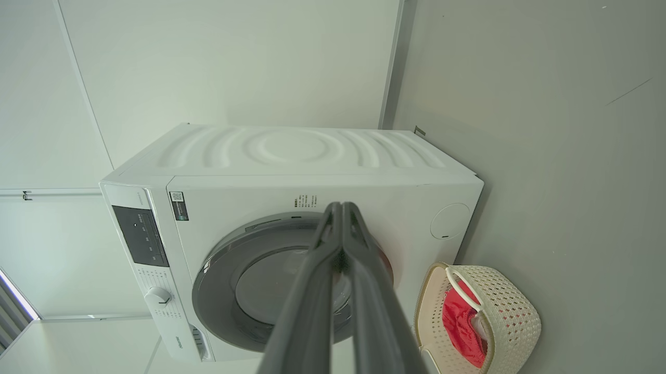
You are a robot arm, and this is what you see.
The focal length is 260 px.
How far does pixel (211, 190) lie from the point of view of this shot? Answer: Roughly 408 millimeters from the viewpoint.
